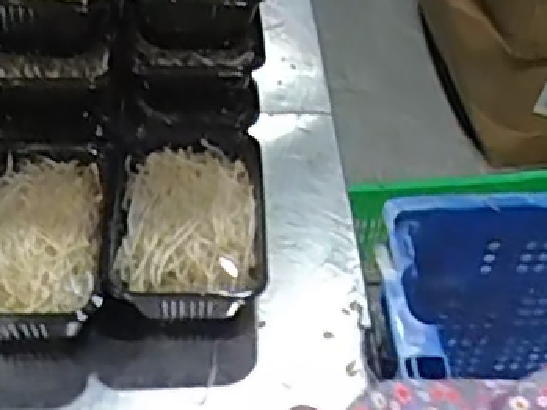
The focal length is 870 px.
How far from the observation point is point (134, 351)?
675mm

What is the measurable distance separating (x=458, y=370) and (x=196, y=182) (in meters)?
0.335

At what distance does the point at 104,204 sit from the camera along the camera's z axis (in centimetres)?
70.5

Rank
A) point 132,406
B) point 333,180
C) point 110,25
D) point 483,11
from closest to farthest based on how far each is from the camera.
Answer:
point 132,406, point 110,25, point 333,180, point 483,11

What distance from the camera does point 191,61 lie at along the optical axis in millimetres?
730

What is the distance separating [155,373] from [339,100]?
1.586 metres

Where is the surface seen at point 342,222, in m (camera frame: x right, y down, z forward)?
(0.062, 0.016, 0.784)

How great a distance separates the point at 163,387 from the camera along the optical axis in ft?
2.149

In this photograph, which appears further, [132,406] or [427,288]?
[427,288]

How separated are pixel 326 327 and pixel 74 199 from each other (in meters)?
0.228

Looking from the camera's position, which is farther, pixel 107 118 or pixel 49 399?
pixel 107 118

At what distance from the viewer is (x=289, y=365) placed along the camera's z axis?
0.673 metres

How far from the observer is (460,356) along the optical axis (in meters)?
0.842

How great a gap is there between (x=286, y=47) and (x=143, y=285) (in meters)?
0.387

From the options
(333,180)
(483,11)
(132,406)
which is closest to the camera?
(132,406)

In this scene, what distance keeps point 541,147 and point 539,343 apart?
4.022 feet

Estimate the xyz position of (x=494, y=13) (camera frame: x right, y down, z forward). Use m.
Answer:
(0.450, -0.391, 1.775)

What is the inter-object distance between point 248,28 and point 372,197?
883 mm

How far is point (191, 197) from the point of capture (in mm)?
694

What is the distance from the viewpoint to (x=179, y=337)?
0.684m

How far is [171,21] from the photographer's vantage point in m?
0.714

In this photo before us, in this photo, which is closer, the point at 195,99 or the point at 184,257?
the point at 184,257

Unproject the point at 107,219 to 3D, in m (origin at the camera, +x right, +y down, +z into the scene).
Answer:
(-0.133, 0.012, 0.695)
